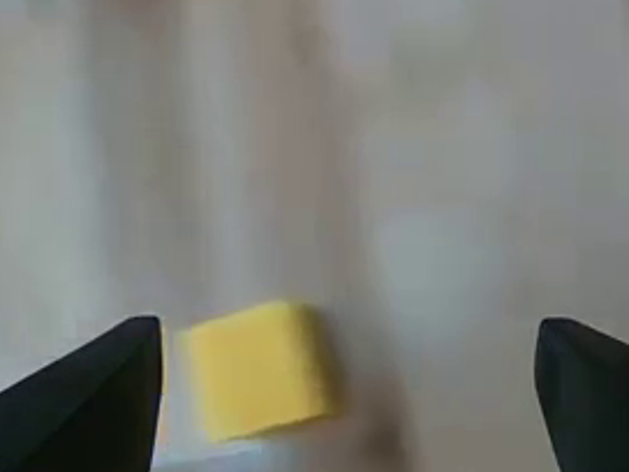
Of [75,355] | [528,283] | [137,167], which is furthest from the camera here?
[137,167]

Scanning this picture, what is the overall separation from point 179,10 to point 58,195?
7.1 cm

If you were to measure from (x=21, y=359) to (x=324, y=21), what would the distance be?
0.139 m

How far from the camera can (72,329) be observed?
22.3 centimetres

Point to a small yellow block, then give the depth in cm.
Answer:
(250, 371), 18.5 cm

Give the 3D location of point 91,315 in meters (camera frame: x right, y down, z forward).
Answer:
(-0.067, 0.024, 0.223)

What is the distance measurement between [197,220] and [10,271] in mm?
61

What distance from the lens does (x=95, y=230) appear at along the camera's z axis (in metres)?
0.229

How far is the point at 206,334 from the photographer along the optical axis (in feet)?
0.617

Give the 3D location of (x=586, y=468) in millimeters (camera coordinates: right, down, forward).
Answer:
(33, 29, 94)

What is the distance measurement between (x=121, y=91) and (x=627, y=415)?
19.3cm

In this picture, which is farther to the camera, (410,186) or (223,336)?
(410,186)

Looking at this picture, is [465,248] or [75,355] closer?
[75,355]

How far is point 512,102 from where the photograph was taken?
222 mm

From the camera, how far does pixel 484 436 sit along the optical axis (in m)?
0.204

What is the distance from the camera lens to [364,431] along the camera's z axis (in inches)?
8.19

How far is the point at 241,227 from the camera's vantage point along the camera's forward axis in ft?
0.733

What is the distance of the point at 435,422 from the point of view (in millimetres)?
206
